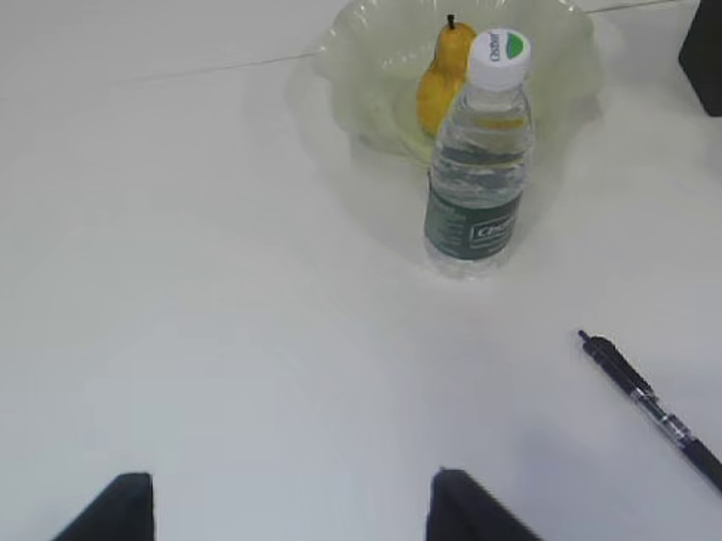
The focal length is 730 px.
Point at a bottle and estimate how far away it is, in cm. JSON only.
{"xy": [487, 134], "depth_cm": 41.6}
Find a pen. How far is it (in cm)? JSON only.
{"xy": [605, 354], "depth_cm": 47.3}
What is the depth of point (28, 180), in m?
0.633
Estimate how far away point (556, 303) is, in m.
0.505
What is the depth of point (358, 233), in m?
0.558
